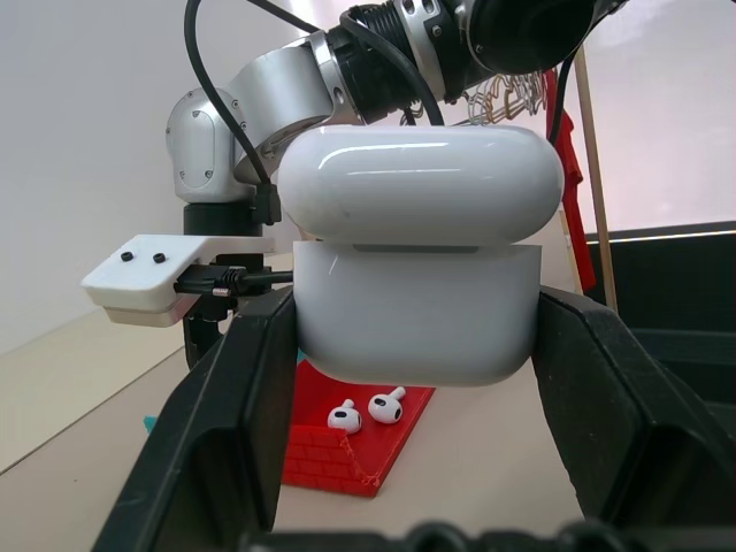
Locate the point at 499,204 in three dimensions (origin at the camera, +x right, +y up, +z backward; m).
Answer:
(0.022, 0.012, -0.074)

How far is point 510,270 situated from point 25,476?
357 millimetres

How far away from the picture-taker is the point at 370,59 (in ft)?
0.770

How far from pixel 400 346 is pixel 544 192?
39 mm

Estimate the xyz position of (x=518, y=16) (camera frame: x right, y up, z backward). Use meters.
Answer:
(0.068, 0.118, -0.202)

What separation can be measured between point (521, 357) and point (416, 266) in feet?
0.090

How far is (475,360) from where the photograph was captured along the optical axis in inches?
3.42

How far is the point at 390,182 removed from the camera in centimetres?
7.5

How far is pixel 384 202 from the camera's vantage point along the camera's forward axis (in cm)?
7.7

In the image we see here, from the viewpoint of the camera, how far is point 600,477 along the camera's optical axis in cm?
6.6

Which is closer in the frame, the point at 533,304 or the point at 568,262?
the point at 533,304

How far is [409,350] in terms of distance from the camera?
3.49 inches

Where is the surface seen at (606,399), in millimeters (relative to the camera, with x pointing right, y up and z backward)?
(35, -18, -65)

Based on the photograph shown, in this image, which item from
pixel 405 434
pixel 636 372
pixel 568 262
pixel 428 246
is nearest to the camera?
pixel 636 372

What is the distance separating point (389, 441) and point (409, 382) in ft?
0.508

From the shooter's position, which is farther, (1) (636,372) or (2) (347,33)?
(2) (347,33)

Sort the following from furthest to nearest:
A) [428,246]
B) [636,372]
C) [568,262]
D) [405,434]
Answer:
[568,262], [405,434], [428,246], [636,372]

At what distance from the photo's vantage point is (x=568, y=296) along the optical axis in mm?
86

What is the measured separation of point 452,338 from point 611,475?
0.034 m

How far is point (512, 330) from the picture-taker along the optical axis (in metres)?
0.086

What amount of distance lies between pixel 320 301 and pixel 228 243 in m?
0.152

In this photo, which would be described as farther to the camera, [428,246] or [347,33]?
[347,33]

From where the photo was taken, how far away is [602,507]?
6.6 cm
